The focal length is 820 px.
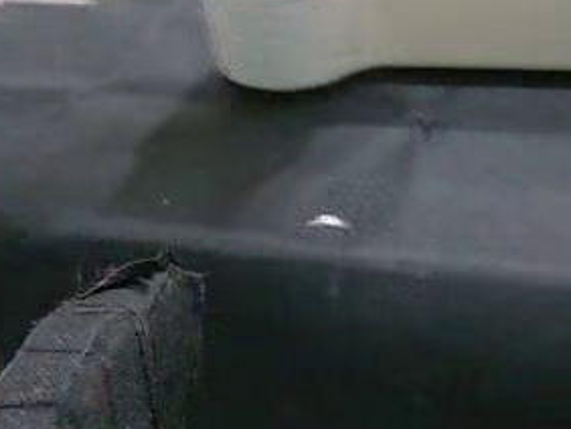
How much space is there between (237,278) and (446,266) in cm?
5.2

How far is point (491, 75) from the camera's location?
0.26 meters

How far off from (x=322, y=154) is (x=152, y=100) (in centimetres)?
6.9

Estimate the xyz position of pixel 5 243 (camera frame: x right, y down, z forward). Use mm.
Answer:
(-73, 8, 231)

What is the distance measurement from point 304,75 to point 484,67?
59 millimetres

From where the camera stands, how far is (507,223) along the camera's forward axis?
0.664 feet

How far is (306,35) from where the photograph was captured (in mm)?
254

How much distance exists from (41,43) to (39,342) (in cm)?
25.8

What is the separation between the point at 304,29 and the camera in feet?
0.83

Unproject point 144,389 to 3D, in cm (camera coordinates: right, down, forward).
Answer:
(-1.4, 1.8, 9.0)

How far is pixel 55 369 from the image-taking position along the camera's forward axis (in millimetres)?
79

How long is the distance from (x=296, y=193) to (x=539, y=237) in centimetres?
6.7

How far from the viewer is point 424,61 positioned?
0.27 m

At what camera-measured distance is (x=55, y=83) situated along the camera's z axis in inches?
11.58

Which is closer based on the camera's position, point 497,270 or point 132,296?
point 132,296

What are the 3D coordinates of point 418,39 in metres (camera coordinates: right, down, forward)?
(0.043, -0.056, 0.261)

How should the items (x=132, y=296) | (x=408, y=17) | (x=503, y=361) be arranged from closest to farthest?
(x=132, y=296) < (x=503, y=361) < (x=408, y=17)

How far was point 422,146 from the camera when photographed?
234 mm

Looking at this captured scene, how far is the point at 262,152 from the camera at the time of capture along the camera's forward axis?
9.60 inches

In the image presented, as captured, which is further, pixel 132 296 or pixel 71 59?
pixel 71 59

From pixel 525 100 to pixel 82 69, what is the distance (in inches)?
6.09

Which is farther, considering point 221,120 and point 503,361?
point 221,120

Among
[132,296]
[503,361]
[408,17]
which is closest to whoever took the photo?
[132,296]
